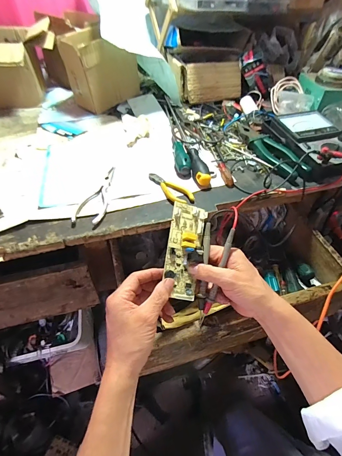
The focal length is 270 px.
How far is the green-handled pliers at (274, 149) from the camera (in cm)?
57.0
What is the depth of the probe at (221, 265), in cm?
40.0
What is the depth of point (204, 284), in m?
0.403
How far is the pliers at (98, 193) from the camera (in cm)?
47.7
